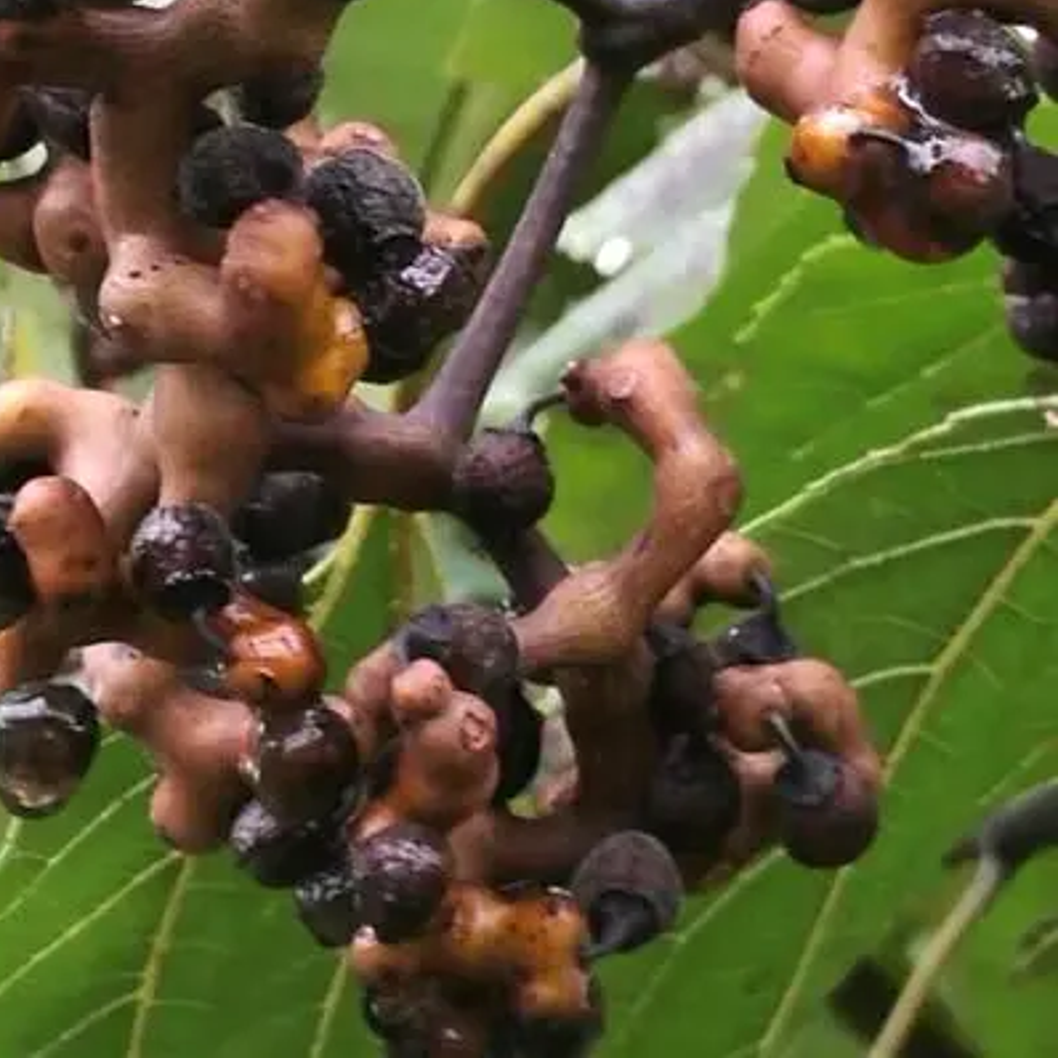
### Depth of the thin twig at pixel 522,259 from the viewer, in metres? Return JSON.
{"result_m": 0.252}

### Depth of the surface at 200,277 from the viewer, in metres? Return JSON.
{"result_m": 0.218}

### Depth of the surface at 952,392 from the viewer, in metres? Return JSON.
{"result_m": 0.322}

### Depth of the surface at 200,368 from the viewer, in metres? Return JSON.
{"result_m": 0.221}

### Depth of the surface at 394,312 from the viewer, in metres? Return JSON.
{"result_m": 0.220}

